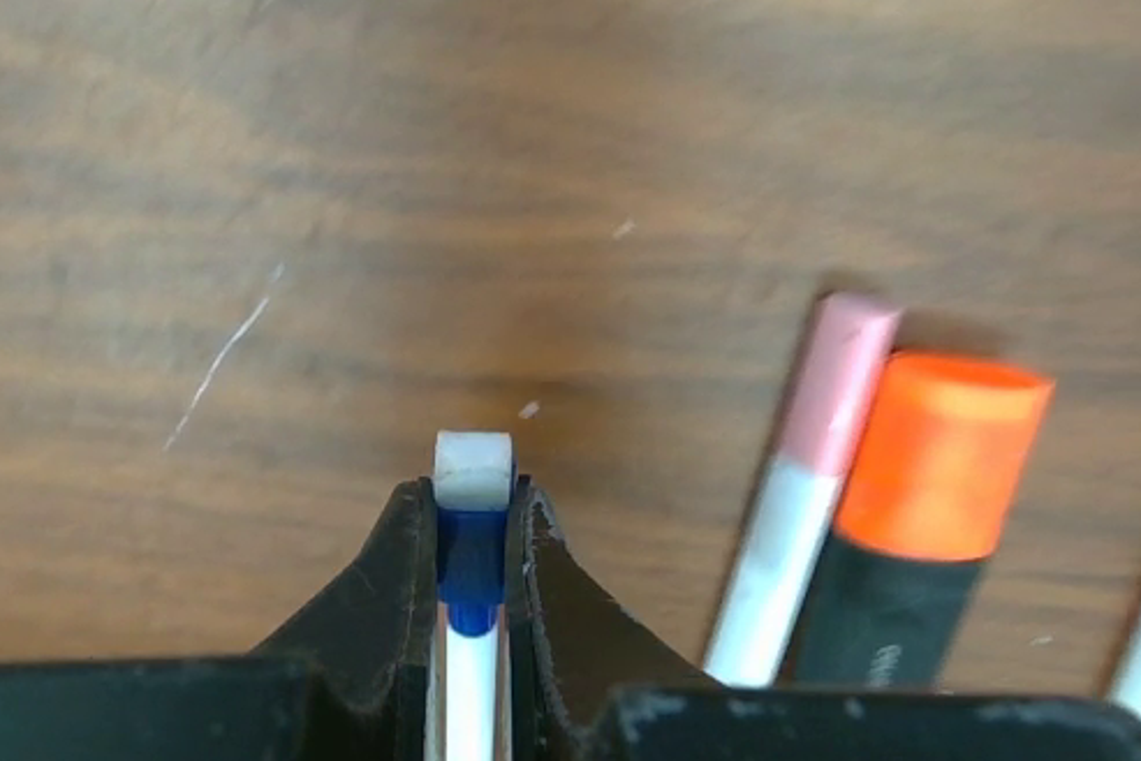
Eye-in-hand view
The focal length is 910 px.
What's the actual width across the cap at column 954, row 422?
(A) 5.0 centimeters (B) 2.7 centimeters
B
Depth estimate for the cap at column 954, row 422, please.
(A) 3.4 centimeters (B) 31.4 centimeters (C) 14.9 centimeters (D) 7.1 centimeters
C
